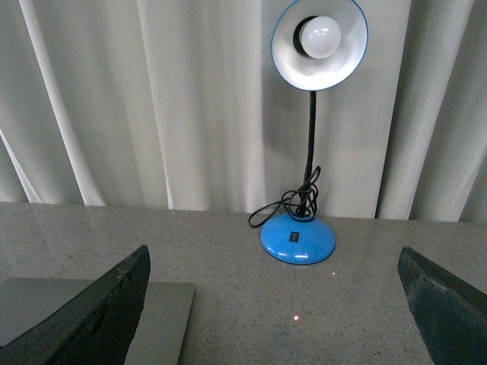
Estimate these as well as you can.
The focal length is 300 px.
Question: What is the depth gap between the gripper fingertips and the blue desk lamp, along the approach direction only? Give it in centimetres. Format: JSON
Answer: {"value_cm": 31.9}

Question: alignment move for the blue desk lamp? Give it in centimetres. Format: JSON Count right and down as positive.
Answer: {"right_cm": 8.1, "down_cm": -4.5}

